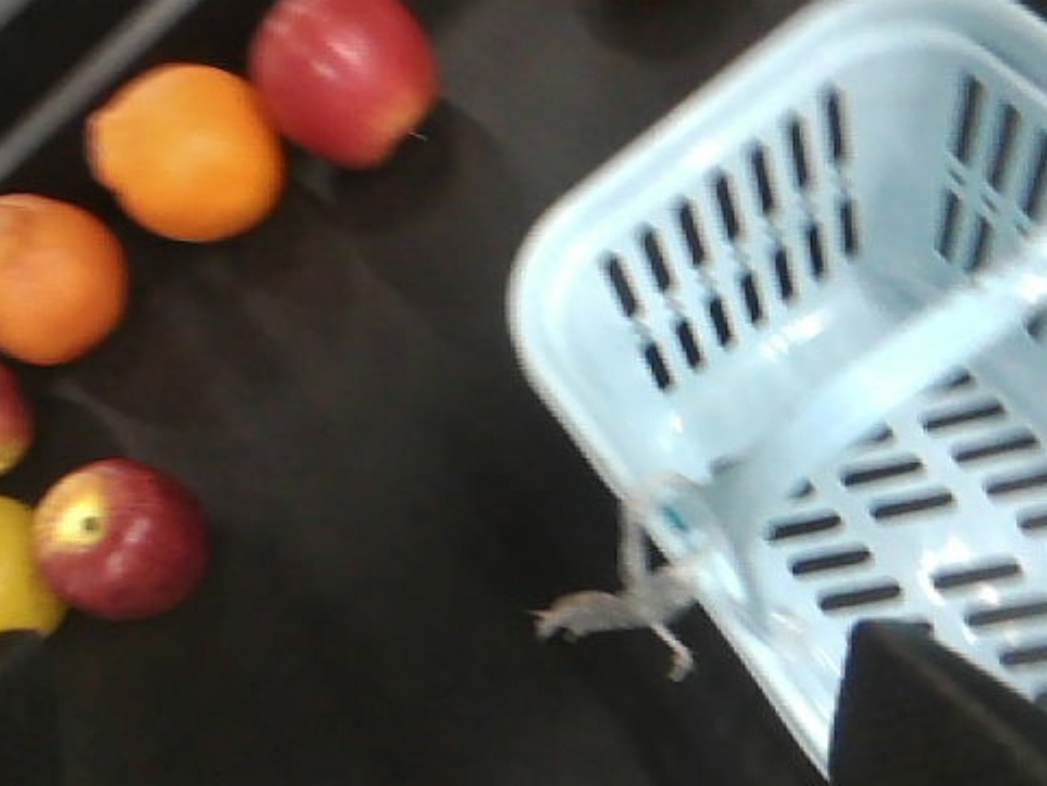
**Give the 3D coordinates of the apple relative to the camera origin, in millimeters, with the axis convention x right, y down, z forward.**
[-54, -179, 528]

